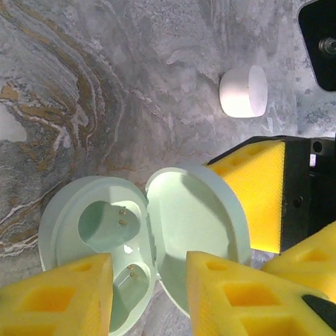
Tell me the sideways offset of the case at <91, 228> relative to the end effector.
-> Left by 1.9 cm.
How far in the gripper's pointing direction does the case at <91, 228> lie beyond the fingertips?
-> 1.2 cm.
